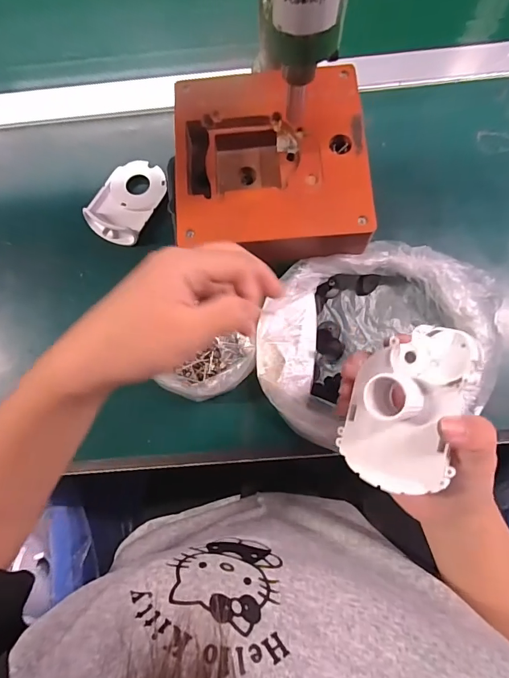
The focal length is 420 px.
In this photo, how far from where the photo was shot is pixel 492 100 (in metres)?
0.406

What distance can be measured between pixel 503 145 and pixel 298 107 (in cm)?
23.9

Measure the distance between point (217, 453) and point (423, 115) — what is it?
0.378 metres

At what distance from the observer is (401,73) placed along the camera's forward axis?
0.416 m

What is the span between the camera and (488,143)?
0.396 metres

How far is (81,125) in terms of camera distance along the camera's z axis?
42.7cm

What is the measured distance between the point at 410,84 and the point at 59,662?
0.517m

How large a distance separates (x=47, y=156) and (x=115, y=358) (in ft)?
1.038

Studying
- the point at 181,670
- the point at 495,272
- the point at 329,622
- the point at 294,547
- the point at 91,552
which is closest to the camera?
the point at 181,670

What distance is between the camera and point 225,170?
0.360 metres

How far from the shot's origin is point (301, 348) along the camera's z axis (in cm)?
33.7

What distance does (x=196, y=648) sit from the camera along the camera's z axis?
7.73 inches

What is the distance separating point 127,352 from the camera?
211 millimetres

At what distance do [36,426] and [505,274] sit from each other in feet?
1.279

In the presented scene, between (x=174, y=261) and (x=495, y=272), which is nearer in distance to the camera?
(x=174, y=261)

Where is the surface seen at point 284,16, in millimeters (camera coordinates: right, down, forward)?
(14, -156, 201)

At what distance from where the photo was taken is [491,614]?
270 mm

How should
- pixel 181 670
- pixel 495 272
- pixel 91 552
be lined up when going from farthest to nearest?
pixel 91 552
pixel 495 272
pixel 181 670

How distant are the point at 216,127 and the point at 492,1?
856 millimetres

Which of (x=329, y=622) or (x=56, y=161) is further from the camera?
(x=56, y=161)

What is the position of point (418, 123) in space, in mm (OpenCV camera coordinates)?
(161, -211, 407)

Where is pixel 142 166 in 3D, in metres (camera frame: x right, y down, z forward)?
(-0.109, -0.168, 0.405)

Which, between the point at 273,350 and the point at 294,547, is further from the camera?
the point at 273,350
